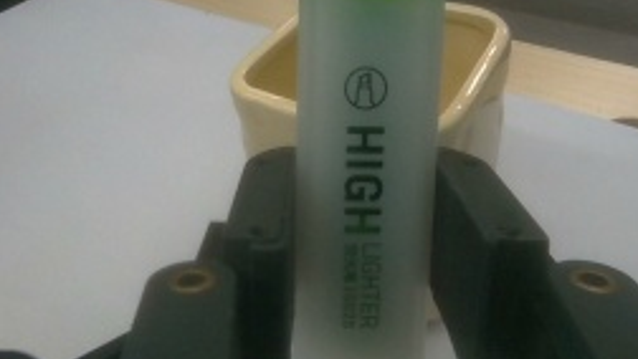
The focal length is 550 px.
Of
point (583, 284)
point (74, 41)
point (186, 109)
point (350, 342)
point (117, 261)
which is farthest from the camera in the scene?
point (74, 41)

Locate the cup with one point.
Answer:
(469, 72)

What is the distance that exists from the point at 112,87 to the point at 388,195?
361 millimetres

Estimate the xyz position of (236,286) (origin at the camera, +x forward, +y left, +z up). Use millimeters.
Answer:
(71, 10, -14)

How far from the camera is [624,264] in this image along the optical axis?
9.98 inches

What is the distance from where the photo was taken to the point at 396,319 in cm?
9.3

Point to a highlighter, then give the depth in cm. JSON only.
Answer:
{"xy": [368, 142], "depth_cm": 8.5}

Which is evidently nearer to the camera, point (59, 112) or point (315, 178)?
point (315, 178)

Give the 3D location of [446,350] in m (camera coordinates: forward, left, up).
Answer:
(0.231, -0.053, -0.070)

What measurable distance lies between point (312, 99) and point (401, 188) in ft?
0.07

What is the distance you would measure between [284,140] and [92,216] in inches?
6.86

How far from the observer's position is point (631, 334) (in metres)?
0.06

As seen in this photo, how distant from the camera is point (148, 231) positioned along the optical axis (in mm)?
295

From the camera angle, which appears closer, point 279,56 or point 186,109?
point 279,56

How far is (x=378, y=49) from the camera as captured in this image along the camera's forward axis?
0.08 m

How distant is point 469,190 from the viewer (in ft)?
0.28

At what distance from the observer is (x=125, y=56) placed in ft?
1.42

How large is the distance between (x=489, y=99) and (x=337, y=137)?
118 millimetres

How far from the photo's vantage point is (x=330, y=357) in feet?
0.31
